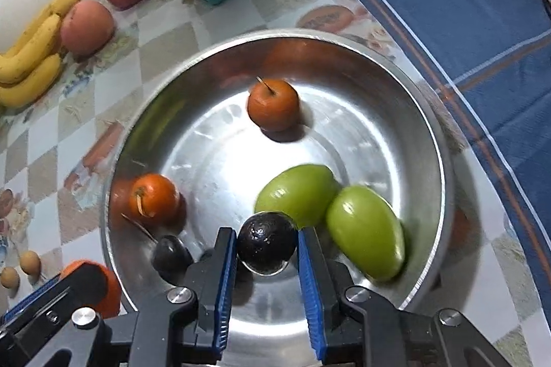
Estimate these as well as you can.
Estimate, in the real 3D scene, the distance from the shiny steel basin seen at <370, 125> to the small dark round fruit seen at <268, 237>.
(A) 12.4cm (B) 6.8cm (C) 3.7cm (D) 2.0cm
A
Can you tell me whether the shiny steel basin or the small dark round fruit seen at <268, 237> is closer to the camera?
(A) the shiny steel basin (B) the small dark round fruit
B
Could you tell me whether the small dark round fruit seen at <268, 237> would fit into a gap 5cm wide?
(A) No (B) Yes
B
